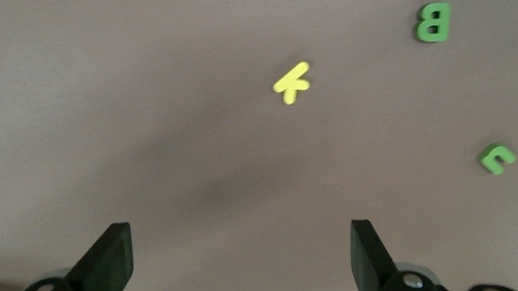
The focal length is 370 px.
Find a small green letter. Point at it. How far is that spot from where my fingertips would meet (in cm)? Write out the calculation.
Where the fingertips would meet: at (242, 226), depth ~ 16.4 cm
Small green letter: at (432, 27), depth ~ 30.5 cm
Forward = object depth - fingertip depth = 30.5 - 16.4 = 14.1 cm
Right of the fingertips ~ 14.7 cm
Down from the fingertips ~ -11.2 cm
Total distance = sqrt(forward**2 + right**2 + down**2) = sqrt(14.1**2 + 14.7**2 + (-11.2)**2) = 23.2 cm
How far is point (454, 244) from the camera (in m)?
0.36
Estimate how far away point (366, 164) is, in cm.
33.5
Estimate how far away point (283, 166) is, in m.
0.33
